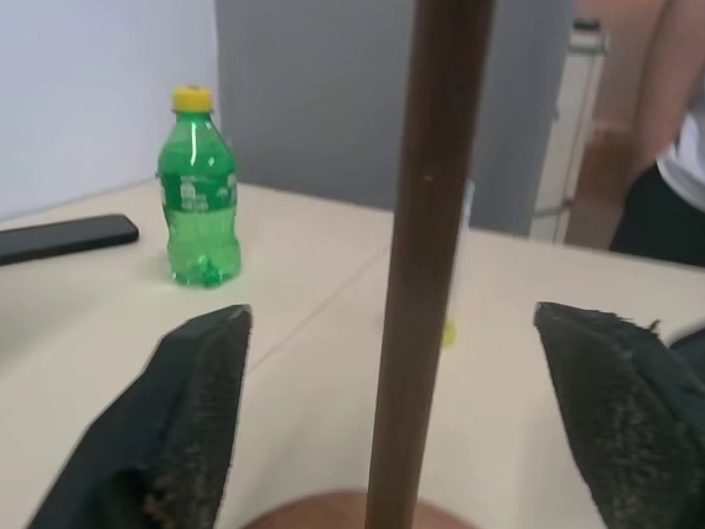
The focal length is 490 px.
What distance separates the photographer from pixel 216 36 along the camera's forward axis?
76.3 cm

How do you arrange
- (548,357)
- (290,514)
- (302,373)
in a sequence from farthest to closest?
(302,373)
(290,514)
(548,357)

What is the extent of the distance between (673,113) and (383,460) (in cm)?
79.0

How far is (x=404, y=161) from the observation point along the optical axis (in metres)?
0.077

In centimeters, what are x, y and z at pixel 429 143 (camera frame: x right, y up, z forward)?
(1.1, 1.8, 7.3)

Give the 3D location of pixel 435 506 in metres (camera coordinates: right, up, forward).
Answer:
(0.038, -0.111, 0.220)

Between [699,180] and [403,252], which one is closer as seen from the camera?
[403,252]

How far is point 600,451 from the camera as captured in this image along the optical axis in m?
0.077

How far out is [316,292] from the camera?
1.344ft

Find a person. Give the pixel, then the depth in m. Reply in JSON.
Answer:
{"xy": [703, 139], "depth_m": 0.658}

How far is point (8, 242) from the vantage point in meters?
0.464

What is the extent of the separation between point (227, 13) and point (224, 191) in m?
0.483

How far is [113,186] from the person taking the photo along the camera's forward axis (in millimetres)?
656

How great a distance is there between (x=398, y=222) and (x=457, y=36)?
2.8 cm

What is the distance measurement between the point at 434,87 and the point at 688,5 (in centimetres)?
80.3

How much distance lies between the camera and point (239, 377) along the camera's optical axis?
0.309 ft

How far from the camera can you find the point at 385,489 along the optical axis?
0.334 feet

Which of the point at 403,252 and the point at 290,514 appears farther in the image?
the point at 290,514

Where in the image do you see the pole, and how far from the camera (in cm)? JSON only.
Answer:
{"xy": [424, 289], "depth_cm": 8.1}
